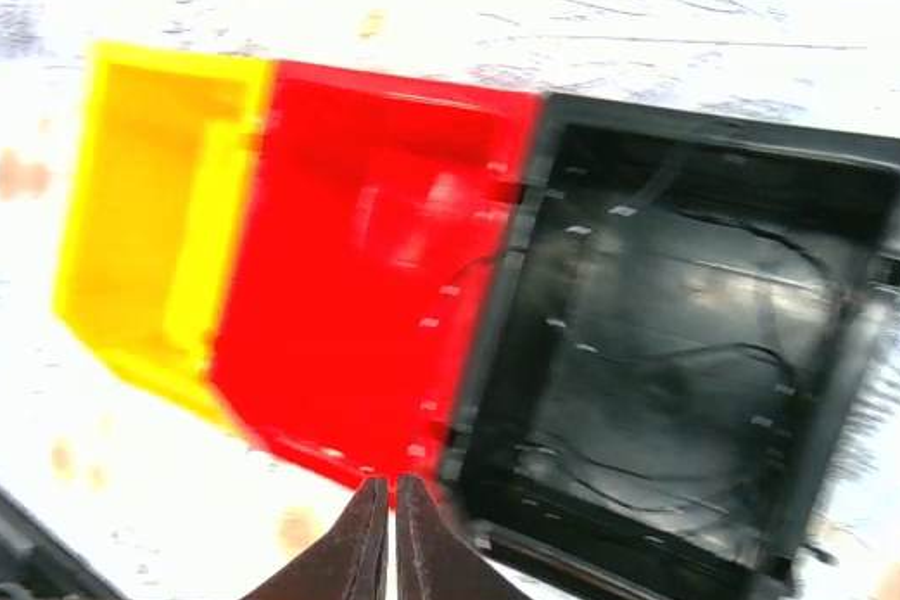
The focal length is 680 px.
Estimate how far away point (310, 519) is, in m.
0.380
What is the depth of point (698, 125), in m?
0.205
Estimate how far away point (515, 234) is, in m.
0.234
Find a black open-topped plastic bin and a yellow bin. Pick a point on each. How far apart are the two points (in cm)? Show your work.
Black open-topped plastic bin: pixel (686, 319), depth ≈ 27.9 cm
Yellow bin: pixel (173, 127), depth ≈ 38.0 cm
Difference in the image plane ≈ 27.3 cm
Depth difference = 38.0 − 27.9 = 10.1 cm
Distance = √(difference in the image plane² + depth difference²) = √(27.3² + 10.1²) = 29.1 cm
